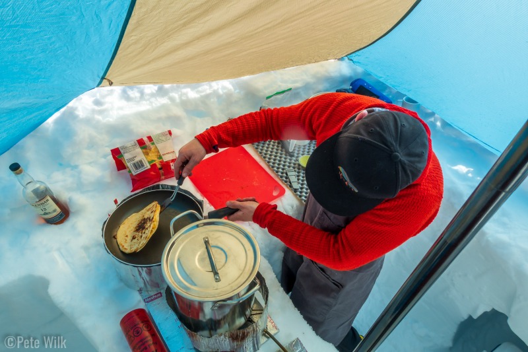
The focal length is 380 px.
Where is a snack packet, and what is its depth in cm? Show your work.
Pixel: (146, 159)
Edges: (117, 168), (174, 151)
Apparent size = sqrt((174 - 117)^2 + (168 - 151)^2) = 59 px
Actual size ≈ 19.0 cm
Depth = focal length * actual size / apparent size = 380 * 19.0 / 59 = 122.4 cm
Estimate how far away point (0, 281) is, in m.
1.000
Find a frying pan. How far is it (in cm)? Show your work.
Pixel: (163, 226)
Edges: (110, 253), (191, 193)
Apparent size = sqrt((191 - 110)^2 + (253 - 193)^2) = 101 px
Actual size ≈ 26.6 cm
Depth = focal length * actual size / apparent size = 380 * 26.6 / 101 = 100.1 cm
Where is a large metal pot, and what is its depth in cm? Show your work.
Pixel: (211, 275)
Edges: (206, 219), (218, 333)
Apparent size = sqrt((218 - 206)^2 + (333 - 219)^2) = 115 px
Actual size ≈ 22.6 cm
Depth = focal length * actual size / apparent size = 380 * 22.6 / 115 = 74.7 cm
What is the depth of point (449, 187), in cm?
145.7
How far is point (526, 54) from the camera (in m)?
1.074
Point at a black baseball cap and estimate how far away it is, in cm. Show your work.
Pixel: (367, 162)
Edges: (312, 195), (424, 129)
Apparent size = sqrt((424 - 312)^2 + (195 - 129)^2) = 130 px
Actual size ≈ 26.1 cm
Depth = focal length * actual size / apparent size = 380 * 26.1 / 130 = 76.3 cm
